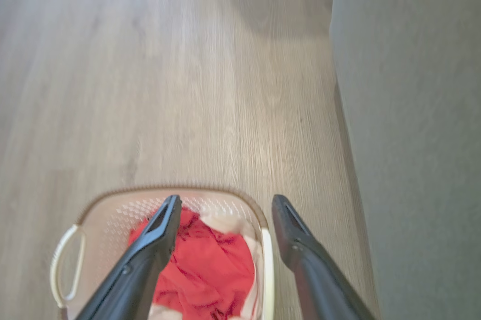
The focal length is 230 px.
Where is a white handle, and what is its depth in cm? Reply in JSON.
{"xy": [61, 299], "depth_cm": 31.0}
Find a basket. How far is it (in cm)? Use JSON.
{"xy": [115, 213], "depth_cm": 38.2}
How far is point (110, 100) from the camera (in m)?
0.643
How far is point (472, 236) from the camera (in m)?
0.129
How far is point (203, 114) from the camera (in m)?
0.540
